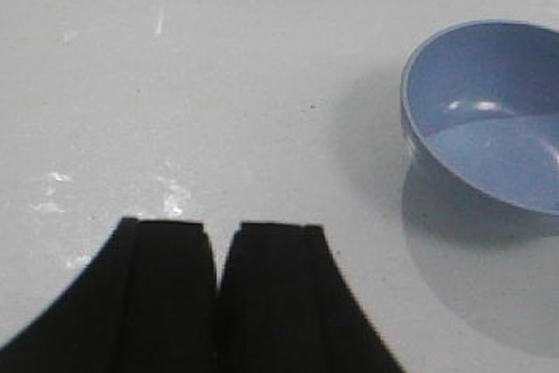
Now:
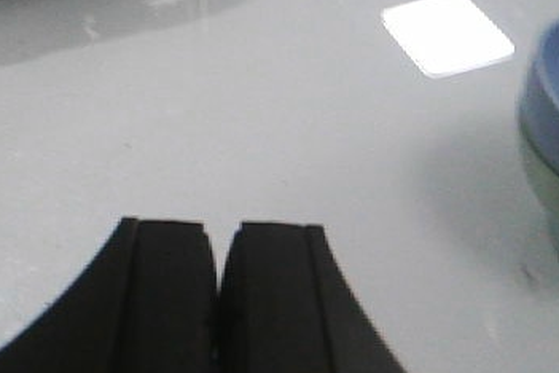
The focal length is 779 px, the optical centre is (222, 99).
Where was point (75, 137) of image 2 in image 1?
[265, 85]
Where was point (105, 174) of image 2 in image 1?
[286, 135]
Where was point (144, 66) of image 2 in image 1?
[349, 26]
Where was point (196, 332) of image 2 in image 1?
on the gripper
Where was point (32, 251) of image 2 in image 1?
[201, 192]
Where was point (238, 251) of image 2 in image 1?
on the gripper
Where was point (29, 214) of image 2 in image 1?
[206, 153]
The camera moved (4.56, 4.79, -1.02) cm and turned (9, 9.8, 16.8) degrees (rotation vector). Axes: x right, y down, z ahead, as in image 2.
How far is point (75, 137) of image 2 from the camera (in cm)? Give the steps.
Same point in image 1: (265, 85)
Lens distortion: small
Corrected for the turn = (265, 85) rotated by (-9, -9.8, -16.8) degrees = (145, 214)
Disparity in y = 214 - 137 = 77 px
Pixels from centre = 214 - 99 = 115 px
Depth = (focal length * move down - pixels from centre * move ahead) / disparity = (779 * 4.79 - 115 * (-1.02)) / 77 = (3731.41 - (-117.3)) / 77 = 3848.71 / 77 = 50.0 cm
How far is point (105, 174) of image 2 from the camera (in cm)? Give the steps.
Same point in image 1: (286, 135)
Lens distortion: small
Corrected for the turn = (286, 135) rotated by (-9, -9.8, -16.8) degrees = (180, 257)
Disparity in y = 257 - 174 = 83 px
Pixels from centre = 257 - 99 = 158 px
Depth = (focal length * move down - pixels from centre * move ahead) / disparity = (779 * 4.79 - 158 * (-1.02)) / 83 = (3731.41 - (-161.16)) / 83 = 3892.57 / 83 = 46.9 cm
